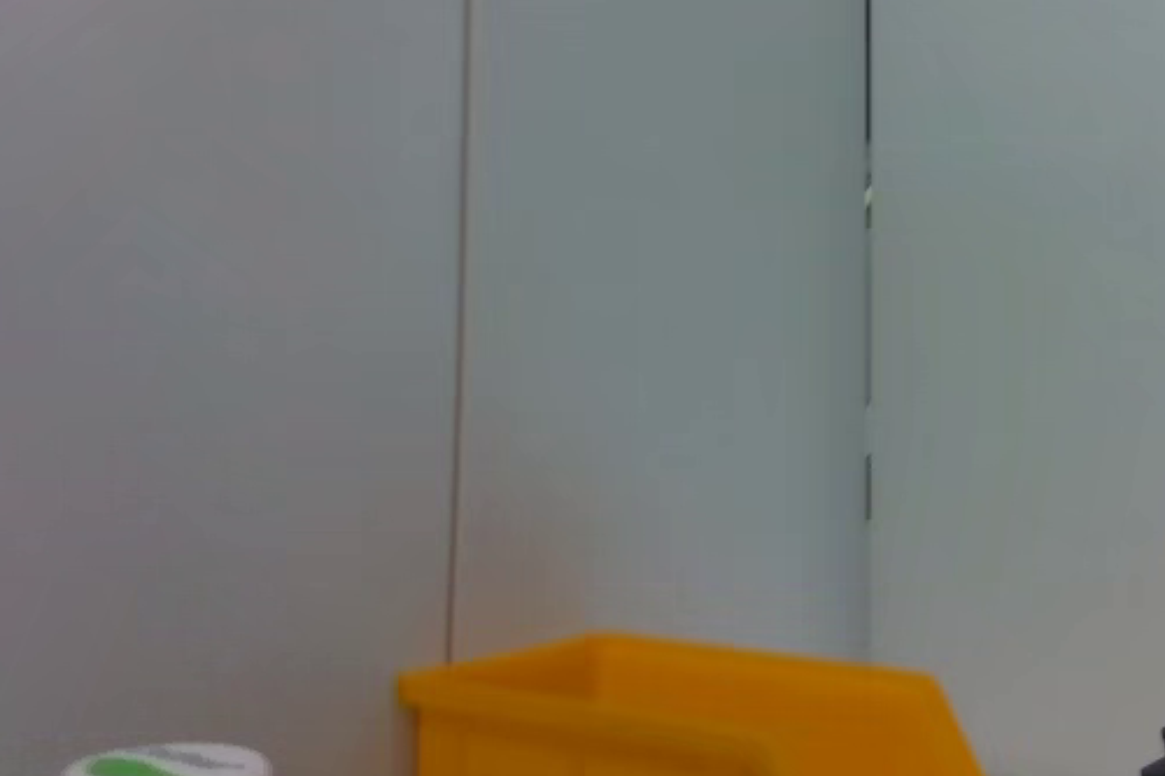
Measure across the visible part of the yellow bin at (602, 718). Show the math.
Physical size ≈ 22.1 cm
Edges: (420, 721), (954, 721)
Size in pixels = 954 - 420 = 534 px
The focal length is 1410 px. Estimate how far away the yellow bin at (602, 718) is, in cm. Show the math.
Depth = focal length × physical size / size in pixels = 1410 × 22.1 / 534 = 58.4 cm
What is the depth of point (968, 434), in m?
0.94
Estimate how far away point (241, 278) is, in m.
0.53
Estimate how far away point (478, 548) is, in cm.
64.0
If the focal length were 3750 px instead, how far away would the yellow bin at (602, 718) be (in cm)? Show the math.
Depth = focal length × physical size / size in pixels = 3750 × 22.1 / 534 = 155.2 cm
